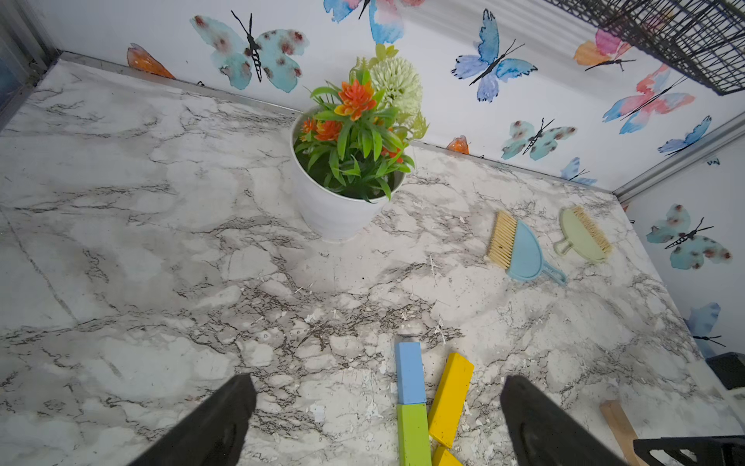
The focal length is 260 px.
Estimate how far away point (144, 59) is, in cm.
38.0
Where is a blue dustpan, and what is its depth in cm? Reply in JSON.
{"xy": [529, 264], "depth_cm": 45.4}
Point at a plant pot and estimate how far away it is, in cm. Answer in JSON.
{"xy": [335, 216], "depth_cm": 28.2}
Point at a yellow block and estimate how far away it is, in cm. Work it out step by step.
Pixel: (443, 418)
Endpoints: (435, 396), (463, 403)
Apparent span = √((463 − 435)² + (403 − 396)²) = 29 px
True span ≈ 3.5 cm
Depth = focal length × true span ÷ apparent span = 260 × 3.5 ÷ 29 = 31.4 cm
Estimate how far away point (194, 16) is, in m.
0.345
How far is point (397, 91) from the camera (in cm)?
26.6
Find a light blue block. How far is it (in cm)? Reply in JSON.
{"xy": [409, 369], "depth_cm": 30.1}
